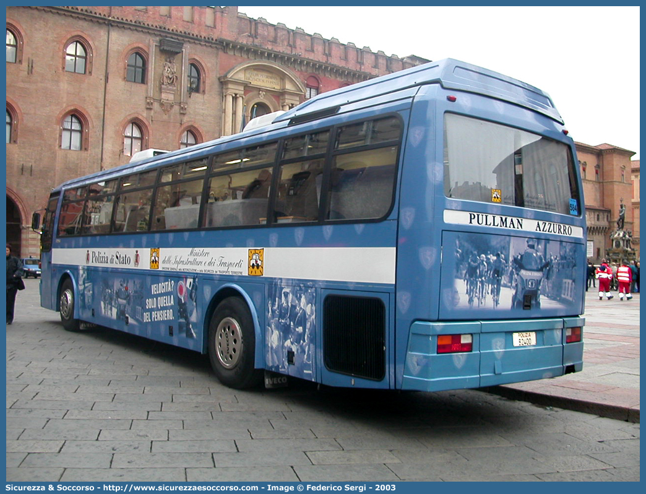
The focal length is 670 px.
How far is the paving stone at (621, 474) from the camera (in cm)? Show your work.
Edges: (607, 471), (639, 471)
Actual size ~ 24.8 cm
Size in the image = 639 - 607 = 32 px
Depth = focal length * actual size / size in the image = 670 * 24.8 / 32 = 519.2 cm
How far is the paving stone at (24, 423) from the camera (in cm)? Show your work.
Edges: (6, 420), (45, 424)
Actual size ~ 36.1 cm
Size in the image = sqrt((45 - 6)**2 + (424 - 420)**2) = 39 px
Depth = focal length * actual size / size in the image = 670 * 36.1 / 39 = 620.2 cm
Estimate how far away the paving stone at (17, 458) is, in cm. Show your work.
Edges: (6, 456), (26, 456)
Actual size ~ 15.3 cm
Size in the image = 26 - 6 = 20 px
Depth = focal length * actual size / size in the image = 670 * 15.3 / 20 = 512.5 cm
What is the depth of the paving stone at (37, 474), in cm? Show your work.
Edges: (6, 474), (61, 474)
Actual size ~ 38.7 cm
Size in the image = 61 - 6 = 55 px
Depth = focal length * actual size / size in the image = 670 * 38.7 / 55 = 471.4 cm
